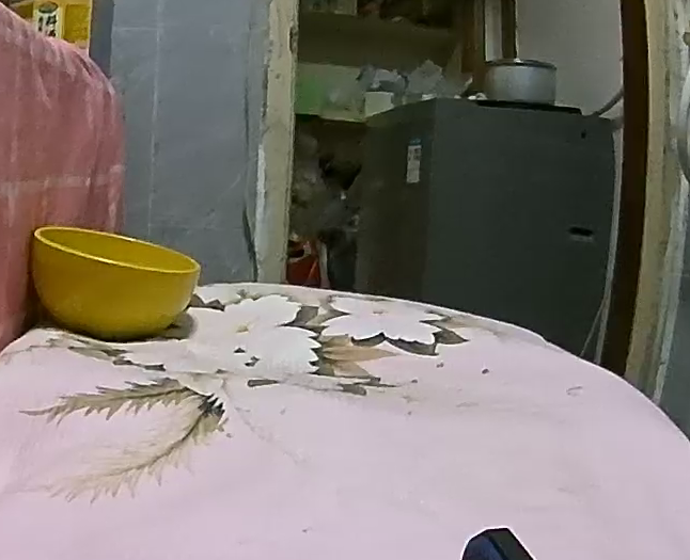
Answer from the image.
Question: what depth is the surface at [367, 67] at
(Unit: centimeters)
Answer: 230.6 cm from the camera.

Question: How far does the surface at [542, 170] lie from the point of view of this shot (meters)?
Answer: Maybe 1.418 m.

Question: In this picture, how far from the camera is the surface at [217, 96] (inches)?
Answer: About 36.0 in from the camera.

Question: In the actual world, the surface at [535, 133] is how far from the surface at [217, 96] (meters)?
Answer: Looks like 0.786 m.

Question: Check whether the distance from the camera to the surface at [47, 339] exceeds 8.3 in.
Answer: Yes.

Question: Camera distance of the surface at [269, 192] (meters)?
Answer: It's 0.952 m away.

